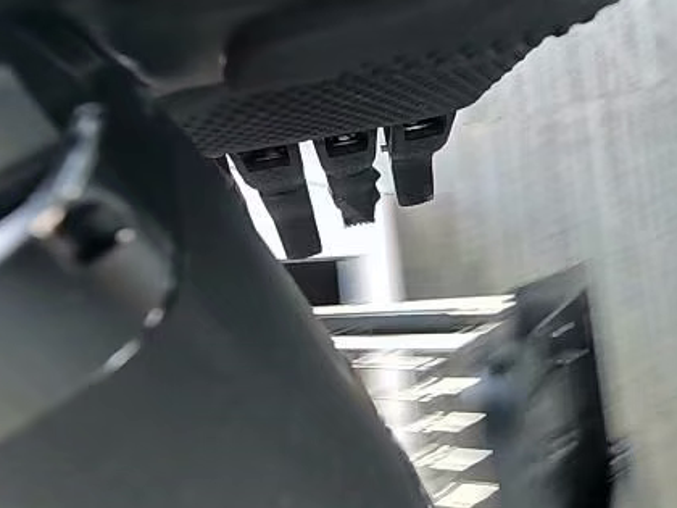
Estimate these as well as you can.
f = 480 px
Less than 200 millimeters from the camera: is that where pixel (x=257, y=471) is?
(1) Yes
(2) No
1
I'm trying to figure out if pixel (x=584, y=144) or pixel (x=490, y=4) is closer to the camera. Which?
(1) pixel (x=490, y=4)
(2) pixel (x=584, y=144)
1
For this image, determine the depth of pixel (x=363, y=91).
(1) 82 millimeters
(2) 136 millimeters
1
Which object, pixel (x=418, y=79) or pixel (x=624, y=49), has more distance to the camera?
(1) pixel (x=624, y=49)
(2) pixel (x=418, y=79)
1
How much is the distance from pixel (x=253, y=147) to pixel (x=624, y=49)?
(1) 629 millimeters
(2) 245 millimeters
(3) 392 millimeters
1
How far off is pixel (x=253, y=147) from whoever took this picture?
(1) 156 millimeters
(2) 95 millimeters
2
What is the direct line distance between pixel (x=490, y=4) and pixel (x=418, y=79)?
19 millimeters
